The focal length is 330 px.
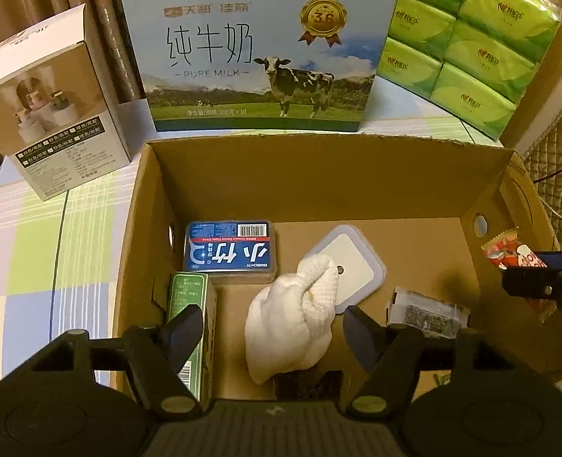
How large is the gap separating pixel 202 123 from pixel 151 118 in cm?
8.4

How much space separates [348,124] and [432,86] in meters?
0.18

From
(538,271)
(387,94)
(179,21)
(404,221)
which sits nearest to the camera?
(538,271)

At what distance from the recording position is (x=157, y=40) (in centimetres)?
28.0

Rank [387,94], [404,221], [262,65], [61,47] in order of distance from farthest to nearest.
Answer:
[387,94]
[404,221]
[262,65]
[61,47]

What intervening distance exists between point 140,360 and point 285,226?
0.872 feet

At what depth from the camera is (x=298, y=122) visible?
398 mm

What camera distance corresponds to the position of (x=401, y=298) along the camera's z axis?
0.29m

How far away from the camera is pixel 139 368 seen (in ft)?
0.24

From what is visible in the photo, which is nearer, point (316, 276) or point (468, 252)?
point (316, 276)

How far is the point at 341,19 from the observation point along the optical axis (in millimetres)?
273

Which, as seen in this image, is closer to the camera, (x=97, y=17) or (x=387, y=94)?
(x=387, y=94)

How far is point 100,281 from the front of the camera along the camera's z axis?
29.7 centimetres

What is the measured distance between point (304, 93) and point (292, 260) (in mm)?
193

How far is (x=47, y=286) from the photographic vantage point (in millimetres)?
287

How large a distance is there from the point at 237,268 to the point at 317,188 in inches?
3.91

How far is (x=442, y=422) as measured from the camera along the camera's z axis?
50 millimetres

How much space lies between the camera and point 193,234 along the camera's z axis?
0.29m

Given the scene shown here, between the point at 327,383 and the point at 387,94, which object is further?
the point at 387,94

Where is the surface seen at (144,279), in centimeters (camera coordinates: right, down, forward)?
(-8.9, 3.3, 19.9)

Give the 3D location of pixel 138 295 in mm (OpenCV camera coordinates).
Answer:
(-88, 41, 187)

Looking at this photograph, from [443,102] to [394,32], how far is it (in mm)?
135

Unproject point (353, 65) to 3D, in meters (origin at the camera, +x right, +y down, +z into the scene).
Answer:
(0.080, -0.179, 0.322)
